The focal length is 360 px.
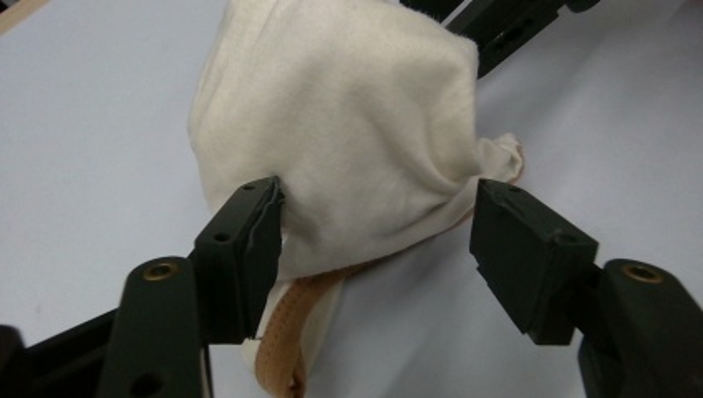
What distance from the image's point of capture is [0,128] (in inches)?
8.09

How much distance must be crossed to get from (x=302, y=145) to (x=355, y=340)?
0.07m

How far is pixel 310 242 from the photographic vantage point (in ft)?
0.32

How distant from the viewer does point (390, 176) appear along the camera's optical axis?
0.294 feet

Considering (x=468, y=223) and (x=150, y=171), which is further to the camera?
(x=150, y=171)

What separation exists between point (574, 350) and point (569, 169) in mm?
62

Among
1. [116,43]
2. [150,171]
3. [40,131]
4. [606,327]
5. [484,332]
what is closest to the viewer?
[606,327]

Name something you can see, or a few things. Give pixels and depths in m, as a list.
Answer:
- cloth (339, 108): 0.082 m

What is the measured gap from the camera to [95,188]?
170 millimetres

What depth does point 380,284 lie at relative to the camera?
0.404 feet

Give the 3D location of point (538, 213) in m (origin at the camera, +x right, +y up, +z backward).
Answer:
(0.039, -0.003, -0.075)

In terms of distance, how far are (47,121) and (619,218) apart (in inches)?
10.90

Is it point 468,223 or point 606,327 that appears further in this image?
point 468,223

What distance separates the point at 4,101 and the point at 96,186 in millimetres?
114

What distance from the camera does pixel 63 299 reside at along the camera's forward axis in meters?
0.14

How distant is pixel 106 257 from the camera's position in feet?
0.49

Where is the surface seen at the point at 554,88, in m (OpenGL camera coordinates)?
(0.084, 0.046, -0.147)

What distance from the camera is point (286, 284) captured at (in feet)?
0.36
